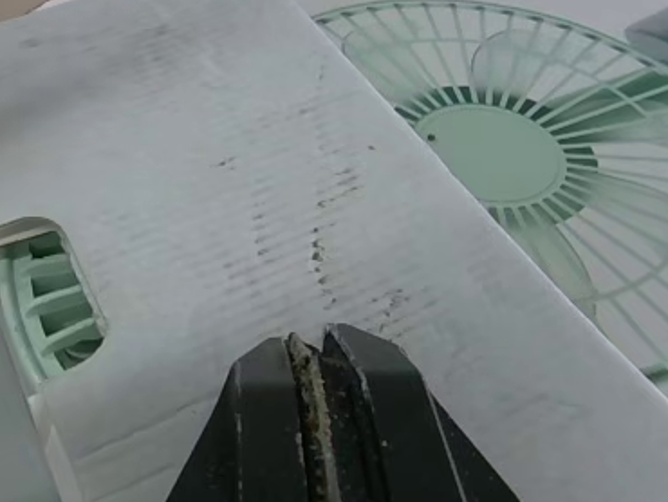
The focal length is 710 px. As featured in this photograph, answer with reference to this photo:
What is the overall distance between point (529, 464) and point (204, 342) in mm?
48

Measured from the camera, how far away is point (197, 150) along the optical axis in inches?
5.09

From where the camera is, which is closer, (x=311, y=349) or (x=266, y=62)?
(x=311, y=349)

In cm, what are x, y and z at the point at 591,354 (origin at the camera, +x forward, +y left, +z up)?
(10.7, -3.7, -1.5)

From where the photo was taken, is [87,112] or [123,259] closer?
[123,259]

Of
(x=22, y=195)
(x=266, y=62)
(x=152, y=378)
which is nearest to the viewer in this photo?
(x=152, y=378)

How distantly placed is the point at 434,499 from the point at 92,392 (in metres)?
0.055

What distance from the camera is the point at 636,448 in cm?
9.9

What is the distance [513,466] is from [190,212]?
64 millimetres

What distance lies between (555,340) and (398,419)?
0.043 m

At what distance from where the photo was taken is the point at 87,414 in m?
0.095

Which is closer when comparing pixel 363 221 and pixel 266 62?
pixel 363 221

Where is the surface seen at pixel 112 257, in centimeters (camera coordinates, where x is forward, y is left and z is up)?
(11.3, 3.6, -0.1)

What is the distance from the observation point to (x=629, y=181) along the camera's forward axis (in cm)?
13.8

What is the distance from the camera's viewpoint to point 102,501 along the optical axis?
87 millimetres

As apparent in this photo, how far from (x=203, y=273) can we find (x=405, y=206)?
0.036 meters

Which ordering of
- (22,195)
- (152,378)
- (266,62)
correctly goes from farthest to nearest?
1. (266,62)
2. (22,195)
3. (152,378)

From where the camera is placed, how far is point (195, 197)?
0.122 metres

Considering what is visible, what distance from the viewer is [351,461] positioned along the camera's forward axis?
0.069 meters

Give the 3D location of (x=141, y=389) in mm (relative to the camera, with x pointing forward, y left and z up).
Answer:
(98, 28, -20)

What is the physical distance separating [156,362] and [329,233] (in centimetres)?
3.6

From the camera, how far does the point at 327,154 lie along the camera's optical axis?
0.131m

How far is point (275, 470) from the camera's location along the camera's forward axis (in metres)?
0.066
